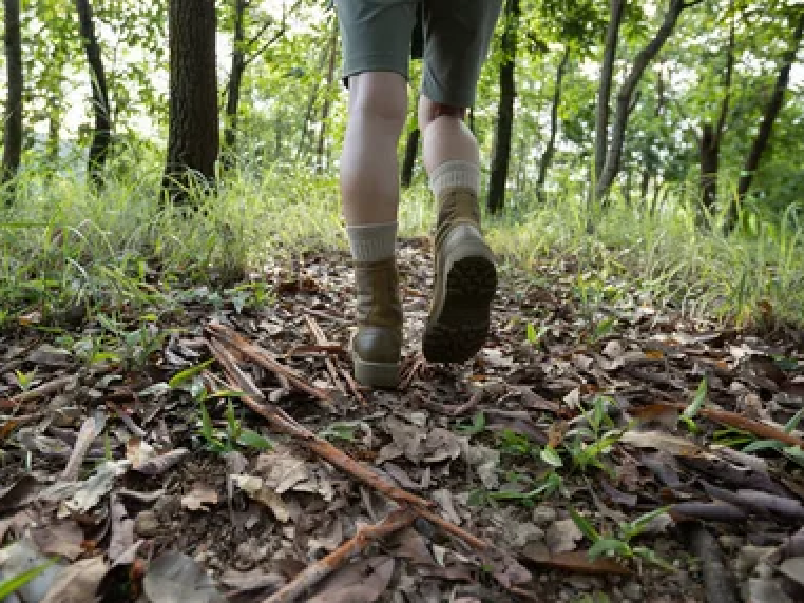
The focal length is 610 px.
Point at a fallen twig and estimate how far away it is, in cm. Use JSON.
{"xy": [332, 450], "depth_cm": 81.7}
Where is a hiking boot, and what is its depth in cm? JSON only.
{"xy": [458, 283], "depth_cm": 97.3}
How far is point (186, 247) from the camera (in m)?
1.50
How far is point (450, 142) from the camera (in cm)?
114.1
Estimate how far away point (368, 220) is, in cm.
102.4
